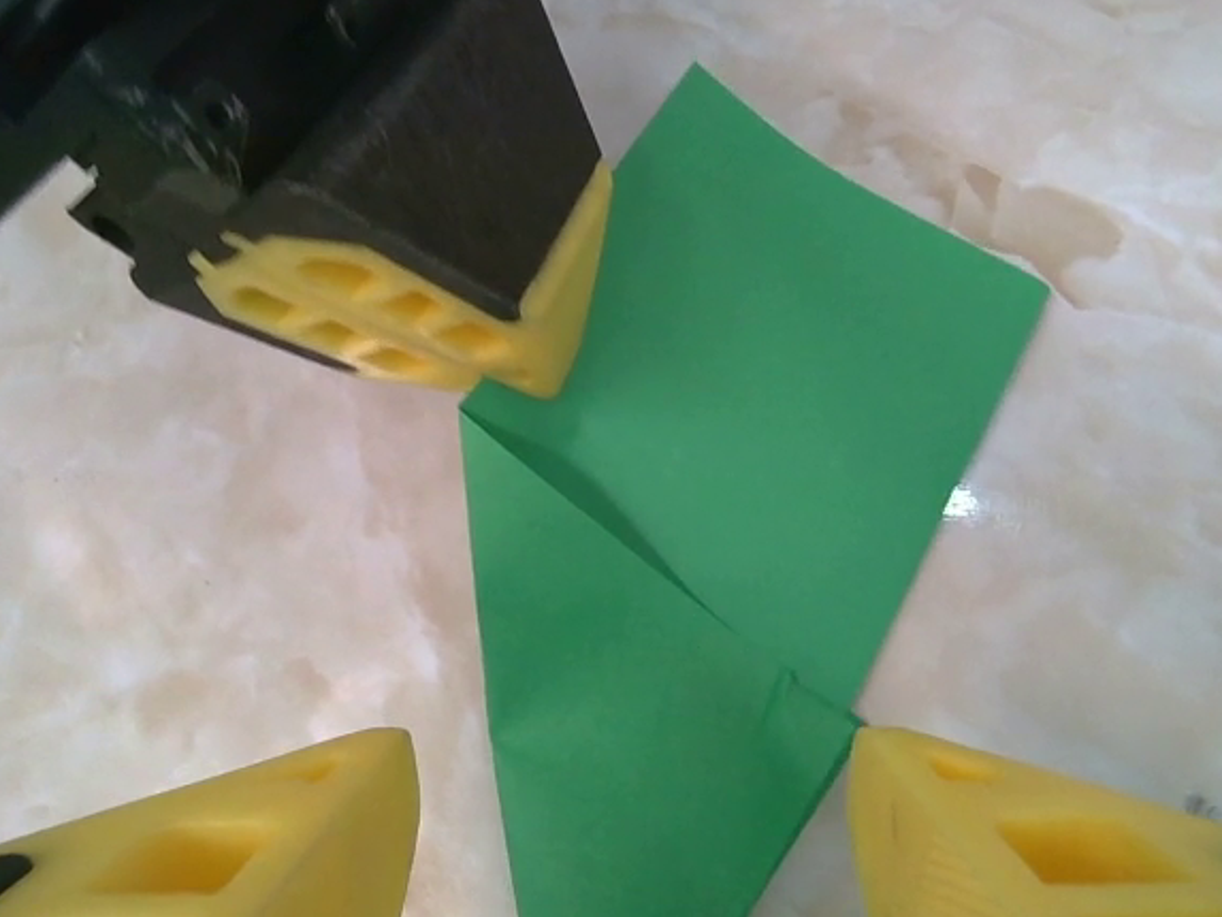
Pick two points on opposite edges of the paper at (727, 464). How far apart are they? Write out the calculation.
Real span ≈ 15.9 cm
Endpoints: (506, 817), (890, 205)
Apparent span = √((890 − 506)² + (817 − 205)²) = 722 px
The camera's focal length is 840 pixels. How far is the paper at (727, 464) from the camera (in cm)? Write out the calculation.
Distance from the camera = focal length × real span / apparent span = 840 × 15.9 / 722 = 18.5 cm
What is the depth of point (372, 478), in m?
0.18
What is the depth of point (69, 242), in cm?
22.2
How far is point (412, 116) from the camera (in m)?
0.10
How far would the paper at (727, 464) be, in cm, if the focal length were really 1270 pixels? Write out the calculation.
Distance from the camera = focal length × real span / apparent span = 1270 × 15.9 / 722 = 28.0 cm
